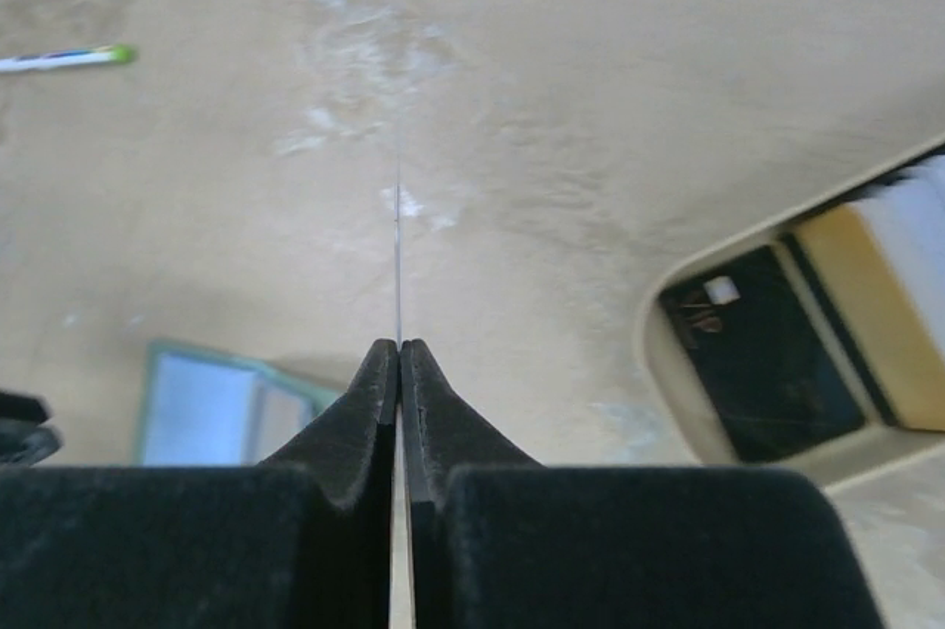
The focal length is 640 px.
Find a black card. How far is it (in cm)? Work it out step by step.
Location: (774, 386)
Edge pixels: (717, 269), (807, 450)
Apparent size = sqrt((807 - 717)**2 + (450 - 269)**2) = 202 px
True size ~ 8.5 cm
Depth = focal length * true size / apparent size = 640 * 8.5 / 202 = 26.9 cm
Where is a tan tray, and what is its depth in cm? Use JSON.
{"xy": [879, 445], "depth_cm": 24.9}
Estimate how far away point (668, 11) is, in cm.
30.4
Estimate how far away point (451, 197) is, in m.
0.336
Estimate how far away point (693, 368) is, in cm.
29.2
